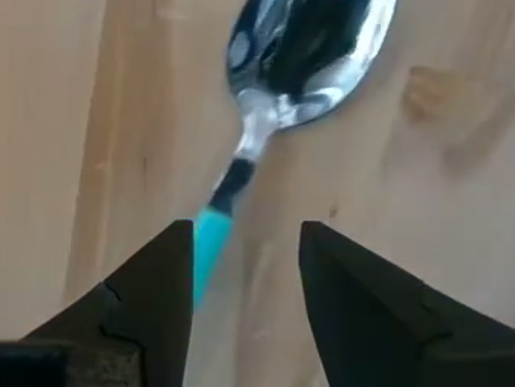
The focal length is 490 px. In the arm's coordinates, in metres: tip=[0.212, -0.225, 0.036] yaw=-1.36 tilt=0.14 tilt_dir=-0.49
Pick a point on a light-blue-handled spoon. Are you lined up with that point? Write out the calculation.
Light-blue-handled spoon: at (314, 17)
Going straight down, the gripper lands at: (226, 188)
Gap right in the image ≈ 0.022 m
Gap up in the image ≈ 0.050 m
Image right, in the arm's axes = (cos(yaw), sin(yaw)) = (cos(-1.36), sin(-1.36)) = (0.209, -0.978)
Image up, in the arm's axes = (-sin(yaw), cos(yaw)) = (0.978, 0.209)
Move = gap right × image right + gap up × image up = 0.022 × (0.209, -0.978) + 0.050 × (0.978, 0.209) = (0.053, -0.011) m
New position = tip + move = (0.212, -0.225) + (0.053, -0.011) = (0.265, -0.236) m
Length of the move = √(0.053² + (-0.011)²) = 0.054 m
Lined up (within 0.02 m)? 0.054 ≥ 0.02, so no
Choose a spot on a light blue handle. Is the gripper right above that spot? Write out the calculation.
Light blue handle: at (210, 224)
Going straight down, the gripper lands at: (226, 188)
Gap right in the image ≈ -0.005 m
Gap up in the image ≈ -0.010 m
Image right, in the arm's axes = (cos(yaw), sin(yaw)) = (cos(-1.36), sin(-1.36)) = (0.209, -0.978)
Image up, in the arm's axes = (-sin(yaw), cos(yaw)) = (0.978, 0.209)
Move = gap right × image right + gap up × image up = -0.005 × (0.209, -0.978) + (-0.010) × (0.978, 0.209) = (-0.011, 0.003) m
New position = tip + move = (0.212, -0.225) + (-0.011, 0.003) = (0.201, -0.222) m
Length of the move = √((-0.011)² + 0.003²) = 0.011 m
Lined up (within 0.02 m)? 0.011 < 0.02, so yes
